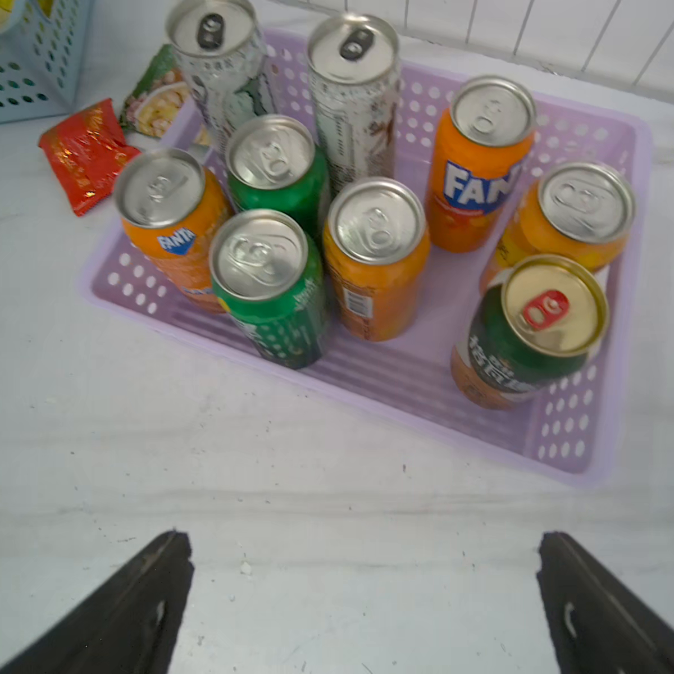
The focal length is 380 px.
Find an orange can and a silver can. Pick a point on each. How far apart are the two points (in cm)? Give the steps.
Orange can: pixel (171, 202), depth ≈ 22.5 cm
Silver can: pixel (354, 64), depth ≈ 21.5 cm
Gap across the image ≈ 13.0 cm
Depth gap = 22.5 − 21.5 = 1.0 cm
Straight-line distance = √(gap across the image² + depth gap²) = √(13.0² + 1.0²) = 13.0 cm
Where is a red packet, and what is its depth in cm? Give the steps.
Position in the image: (85, 148)
Opposite edges: (56, 176), (123, 137)
Size in the image = √((123 − 56)² + (176 − 137)²) = 78 px
True size ≈ 7.2 cm
Depth = focal length × true size ÷ size in the image = 380 × 7.2 ÷ 78 = 35.1 cm
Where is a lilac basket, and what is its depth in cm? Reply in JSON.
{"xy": [556, 436], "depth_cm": 25.3}
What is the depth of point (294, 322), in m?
0.224
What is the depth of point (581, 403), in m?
0.236
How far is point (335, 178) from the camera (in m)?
0.273
